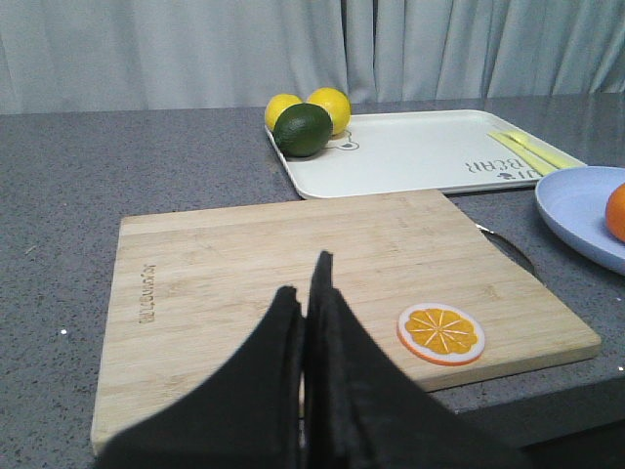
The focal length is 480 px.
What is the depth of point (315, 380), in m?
0.097
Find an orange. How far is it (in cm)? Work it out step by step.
Location: (439, 332)
Endpoints: (398, 320), (483, 348)
Apparent size = sqrt((483 - 398)^2 + (348 - 320)^2) = 89 px
Physical size ≈ 5.7 cm
Distance from the camera = focal length * physical size / apparent size = 480 * 5.7 / 89 = 30.7 cm
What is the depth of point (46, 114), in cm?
75.4
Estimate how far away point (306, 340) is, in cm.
11.7
